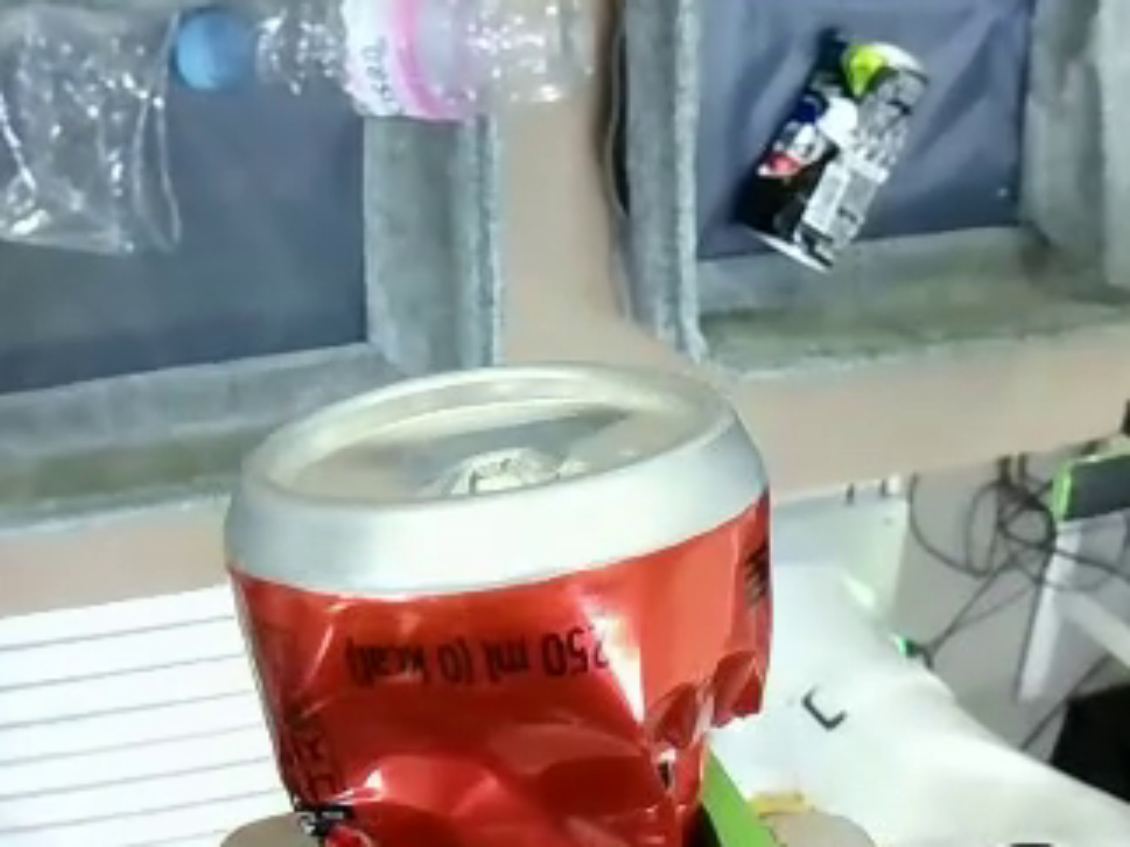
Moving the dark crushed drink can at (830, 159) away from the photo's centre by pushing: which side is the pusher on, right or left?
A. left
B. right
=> A
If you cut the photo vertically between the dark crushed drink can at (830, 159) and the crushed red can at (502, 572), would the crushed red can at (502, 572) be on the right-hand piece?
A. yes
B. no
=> B
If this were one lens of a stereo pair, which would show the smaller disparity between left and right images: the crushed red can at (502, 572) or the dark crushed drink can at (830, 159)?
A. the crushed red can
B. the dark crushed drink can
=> B
